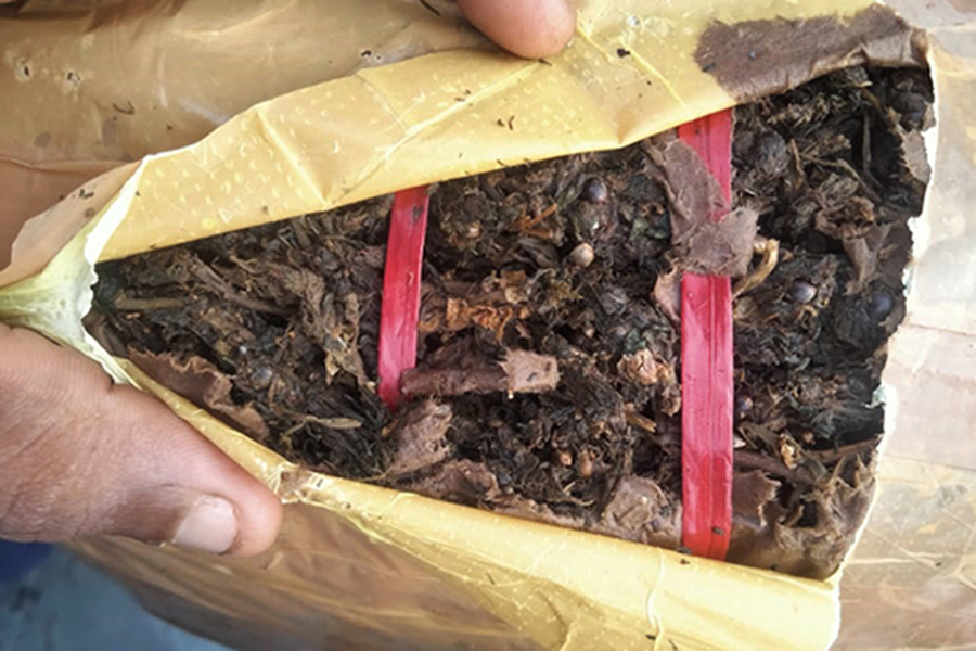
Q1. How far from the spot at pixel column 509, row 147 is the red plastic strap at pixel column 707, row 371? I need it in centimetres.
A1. Around 5 centimetres.

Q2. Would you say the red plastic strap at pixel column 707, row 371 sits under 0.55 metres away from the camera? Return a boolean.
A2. True

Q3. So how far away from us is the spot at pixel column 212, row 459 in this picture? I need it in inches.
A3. Around 10 inches.

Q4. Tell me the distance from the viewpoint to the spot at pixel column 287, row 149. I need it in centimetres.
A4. Around 23 centimetres.

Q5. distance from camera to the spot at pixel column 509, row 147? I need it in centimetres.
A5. Around 23 centimetres.

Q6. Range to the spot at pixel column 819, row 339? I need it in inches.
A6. Around 9 inches.

